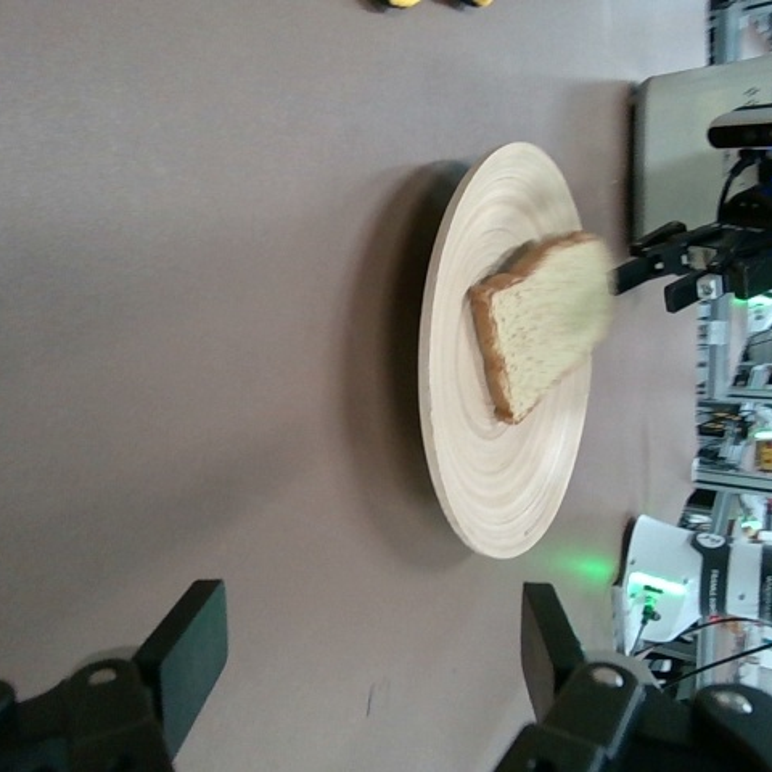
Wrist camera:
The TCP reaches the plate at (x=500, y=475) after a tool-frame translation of 7.9 cm to the right, 3.1 cm down and 32.4 cm forward.
